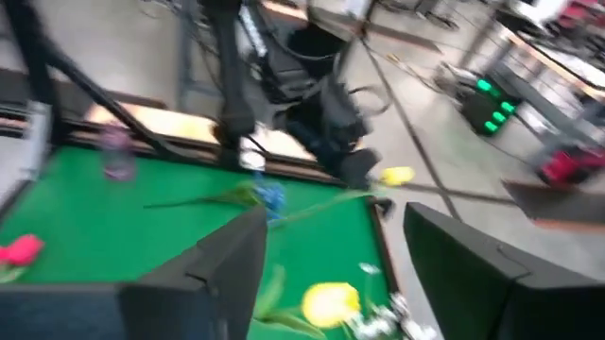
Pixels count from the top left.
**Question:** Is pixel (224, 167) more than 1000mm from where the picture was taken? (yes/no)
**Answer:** No

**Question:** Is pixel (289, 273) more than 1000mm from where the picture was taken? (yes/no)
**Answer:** No

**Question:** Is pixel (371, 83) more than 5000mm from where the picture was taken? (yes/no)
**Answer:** No

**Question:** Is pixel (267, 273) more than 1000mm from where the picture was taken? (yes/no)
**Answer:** No

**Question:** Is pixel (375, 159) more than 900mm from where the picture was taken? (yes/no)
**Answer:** No

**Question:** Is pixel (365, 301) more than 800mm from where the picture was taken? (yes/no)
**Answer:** No

